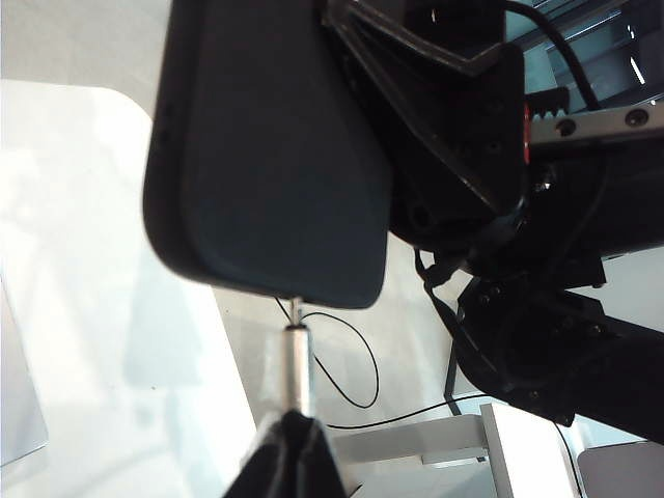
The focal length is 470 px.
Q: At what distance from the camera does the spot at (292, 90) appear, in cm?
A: 10.0 cm
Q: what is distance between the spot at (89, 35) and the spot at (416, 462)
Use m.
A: 2.078 m
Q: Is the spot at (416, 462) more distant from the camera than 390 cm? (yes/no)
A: no
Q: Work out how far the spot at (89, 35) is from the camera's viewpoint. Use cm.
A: 133.9 cm
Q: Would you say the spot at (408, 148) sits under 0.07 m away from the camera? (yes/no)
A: no
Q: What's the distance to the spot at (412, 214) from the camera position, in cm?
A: 18.1 cm
